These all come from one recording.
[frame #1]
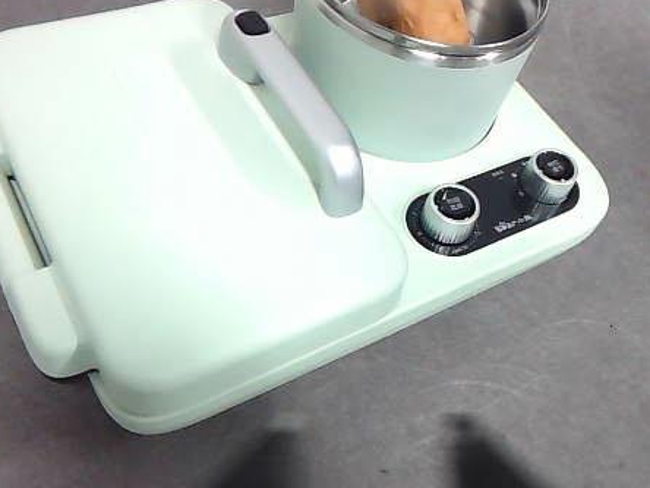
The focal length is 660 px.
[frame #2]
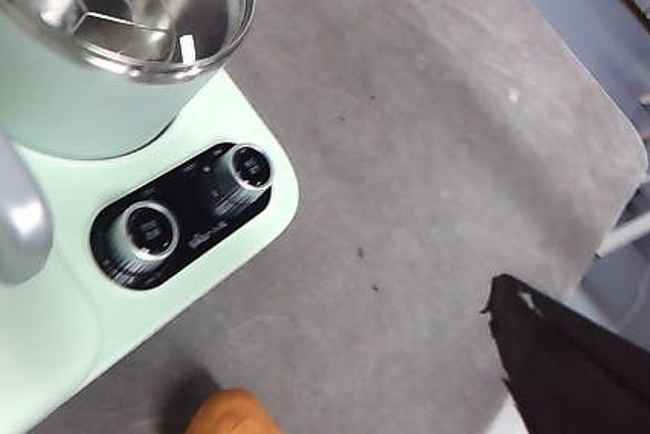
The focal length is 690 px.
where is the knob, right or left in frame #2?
Left
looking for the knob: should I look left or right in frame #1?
Right
